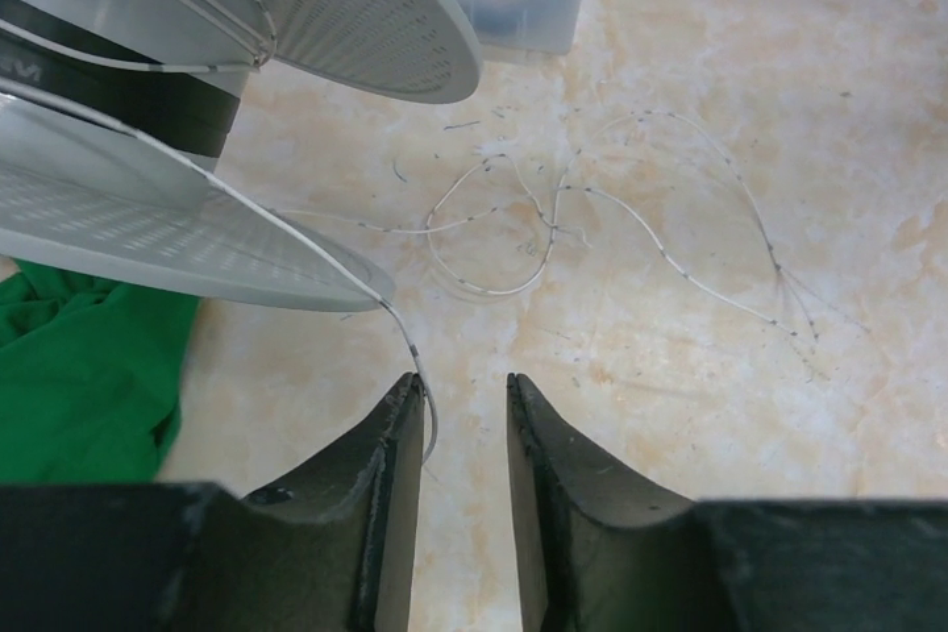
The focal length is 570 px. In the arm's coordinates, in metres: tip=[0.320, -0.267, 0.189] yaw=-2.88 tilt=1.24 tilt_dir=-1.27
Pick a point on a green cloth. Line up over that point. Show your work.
Green cloth: at (38, 382)
Where the gripper would land: (499, 465)
Gap right in the image ≈ -0.229 m
Gap up in the image ≈ 0.034 m
Image right, in the arm's axes = (cos(yaw), sin(yaw)) = (cos(-2.88), sin(-2.88)) = (-0.966, -0.259)
Image up, in the arm's axes = (-sin(yaw), cos(yaw)) = (0.259, -0.966)
Move = gap right × image right + gap up × image up = -0.229 × (-0.966, -0.259) + 0.034 × (0.259, -0.966) = (0.230, 0.026) m
New position = tip + move = (0.320, -0.267) + (0.230, 0.026) = (0.550, -0.241) m
Length of the move = √(0.230² + 0.026²) = 0.231 m
Already lined up (within 0.02 m)? 0.231 ≥ 0.02, so no
